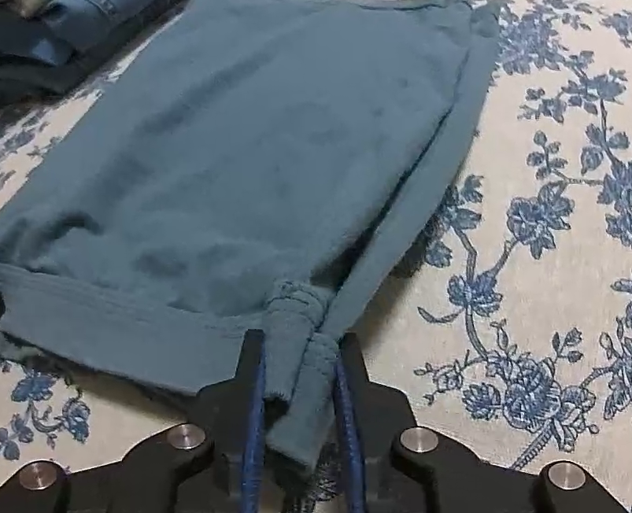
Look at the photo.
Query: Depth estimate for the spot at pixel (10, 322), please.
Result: 0.166 metres
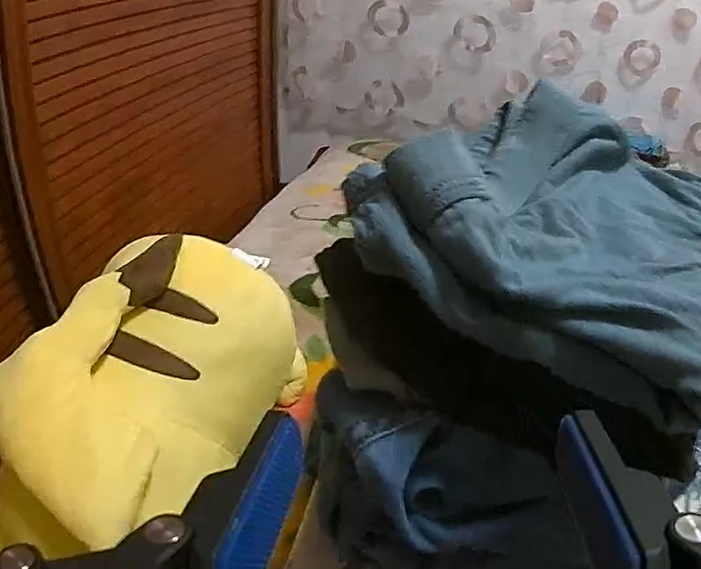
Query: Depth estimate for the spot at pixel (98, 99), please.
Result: 0.645 metres
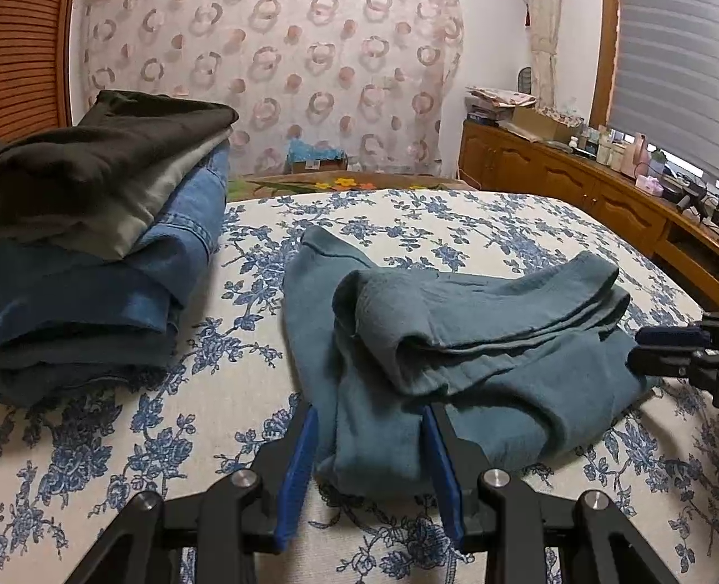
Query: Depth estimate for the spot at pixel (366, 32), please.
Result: 1.568 metres
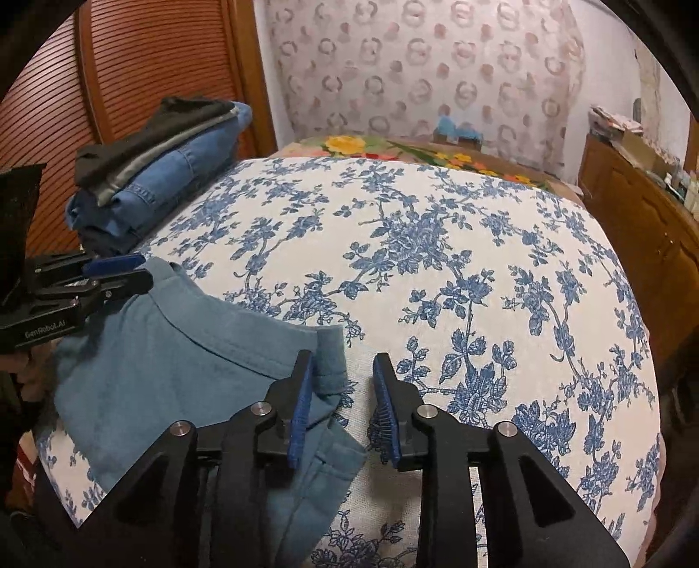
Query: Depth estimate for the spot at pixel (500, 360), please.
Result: 0.126 metres
